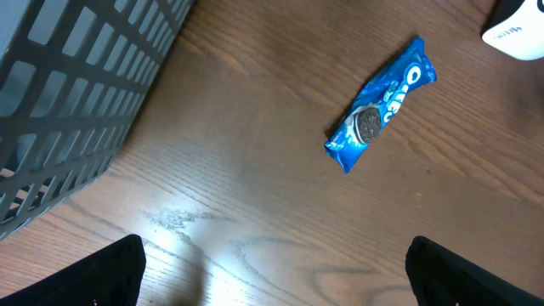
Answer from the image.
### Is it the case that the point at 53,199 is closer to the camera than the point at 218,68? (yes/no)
yes

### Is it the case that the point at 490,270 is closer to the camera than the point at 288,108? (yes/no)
no

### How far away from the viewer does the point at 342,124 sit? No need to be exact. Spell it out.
fourteen inches

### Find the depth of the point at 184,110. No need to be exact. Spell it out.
fourteen inches

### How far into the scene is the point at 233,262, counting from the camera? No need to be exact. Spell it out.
fifteen inches

